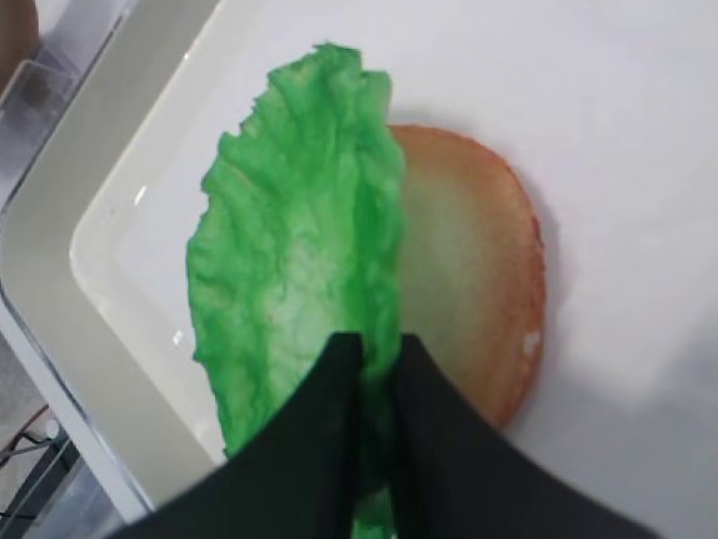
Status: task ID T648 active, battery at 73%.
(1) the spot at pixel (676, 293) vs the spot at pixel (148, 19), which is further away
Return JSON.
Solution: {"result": "spot at pixel (148, 19)"}
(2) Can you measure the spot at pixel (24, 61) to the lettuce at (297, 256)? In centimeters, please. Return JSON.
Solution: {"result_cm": 17.9}
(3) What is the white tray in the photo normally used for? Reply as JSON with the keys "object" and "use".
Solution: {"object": "white tray", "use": "holding or carrying items"}
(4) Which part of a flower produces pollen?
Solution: The anther, part of the stamen
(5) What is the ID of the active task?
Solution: The active task ID is T648.
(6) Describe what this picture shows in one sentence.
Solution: A dark gripper holds a bright green lettuce leaf above a round, flat piece with a browned edge on a white tray.
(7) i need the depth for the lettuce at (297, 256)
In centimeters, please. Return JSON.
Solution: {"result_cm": 13.2}
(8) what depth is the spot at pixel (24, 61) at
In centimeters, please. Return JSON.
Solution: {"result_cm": 24.2}
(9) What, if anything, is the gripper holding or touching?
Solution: The gripper is holding a green lettuce leaf.
